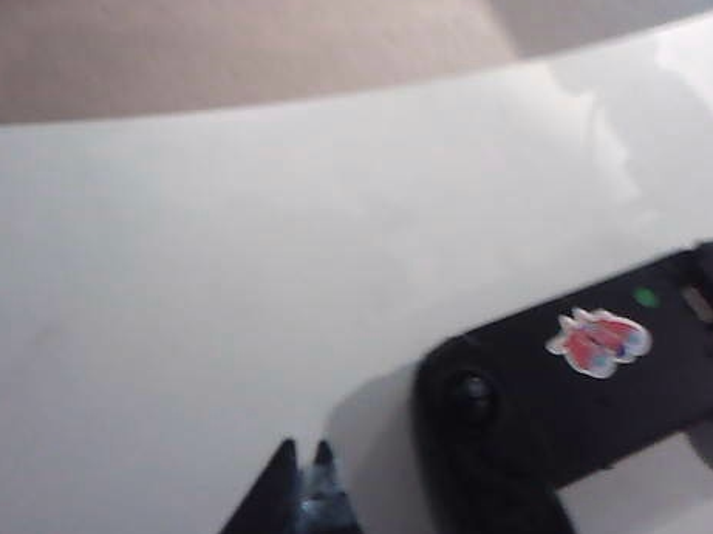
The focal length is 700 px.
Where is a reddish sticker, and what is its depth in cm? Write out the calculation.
Pixel: (596, 342)
Opposite edges: (560, 325), (634, 360)
Apparent size = sqrt((634 - 560)^2 + (360 - 325)^2) = 82 px
Real size ≈ 3.9 cm
Distance = focal length * real size / apparent size = 700 * 3.9 / 82 = 33.3 cm
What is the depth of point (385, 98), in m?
0.464
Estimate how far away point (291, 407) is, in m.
0.348
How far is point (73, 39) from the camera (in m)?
1.414
